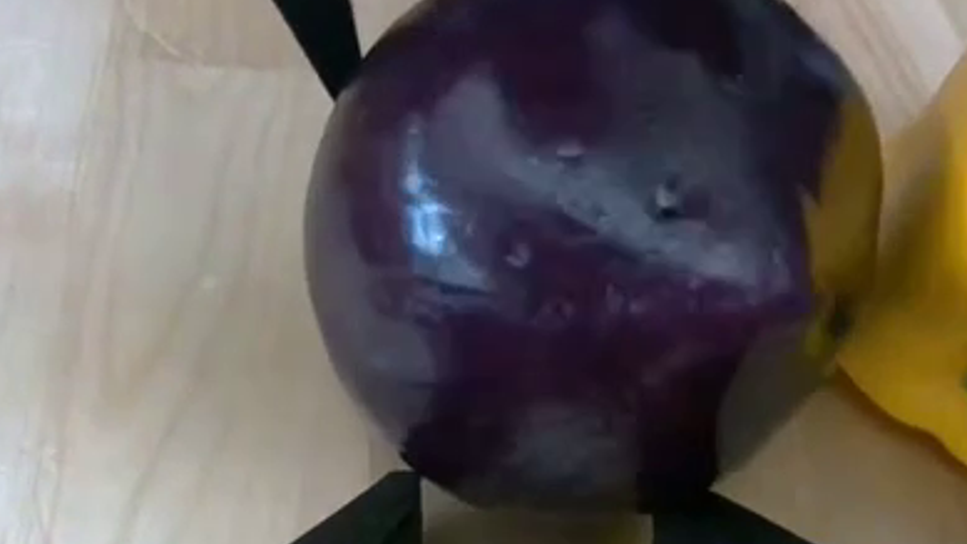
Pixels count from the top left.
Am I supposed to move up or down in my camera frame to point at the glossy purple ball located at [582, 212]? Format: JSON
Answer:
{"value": "up"}
